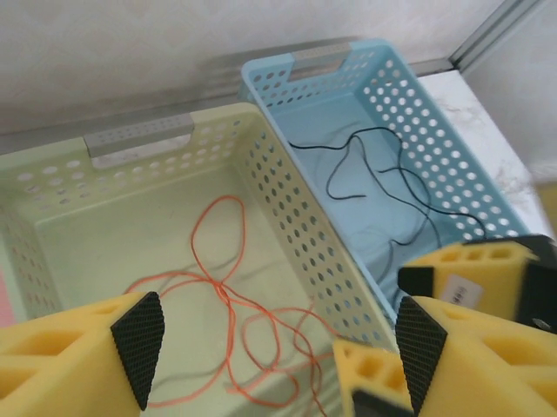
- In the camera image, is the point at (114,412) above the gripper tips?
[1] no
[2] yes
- [1]
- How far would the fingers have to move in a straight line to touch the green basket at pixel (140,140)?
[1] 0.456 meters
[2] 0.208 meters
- [2]
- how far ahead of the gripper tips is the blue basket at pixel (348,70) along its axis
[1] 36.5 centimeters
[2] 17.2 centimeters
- [1]
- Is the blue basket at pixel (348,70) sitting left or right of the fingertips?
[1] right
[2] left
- [1]
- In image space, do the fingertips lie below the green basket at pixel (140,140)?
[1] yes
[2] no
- [1]
